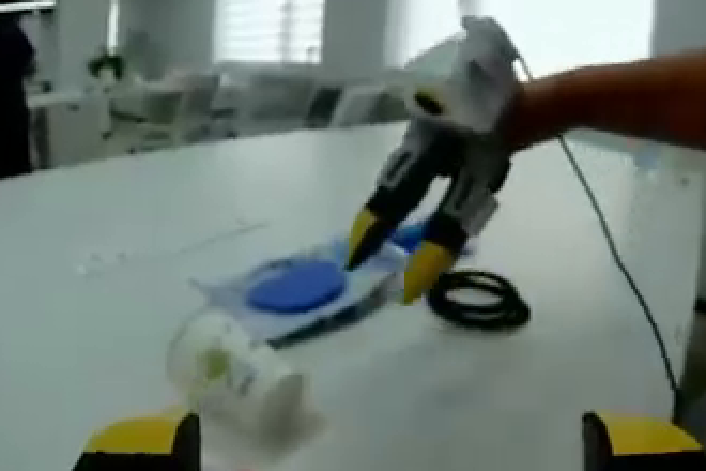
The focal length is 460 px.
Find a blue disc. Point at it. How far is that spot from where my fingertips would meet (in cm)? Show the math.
Where the fingertips would meet: at (379, 399), depth ≈ 12.4 cm
Blue disc: at (300, 285), depth ≈ 45.2 cm
Forward = object depth - fingertip depth = 45.2 - 12.4 = 32.8 cm
Right of the fingertips ≈ -8.7 cm
Down from the fingertips ≈ 1.2 cm
Total distance = √(forward² + right² + down²) = √(32.8² + (-8.7)² + 1.2²) = 34.0 cm
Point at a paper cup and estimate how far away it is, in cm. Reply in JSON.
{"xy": [229, 375], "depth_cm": 26.5}
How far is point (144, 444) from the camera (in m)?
0.082
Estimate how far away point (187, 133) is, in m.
2.631
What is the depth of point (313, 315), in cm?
41.0
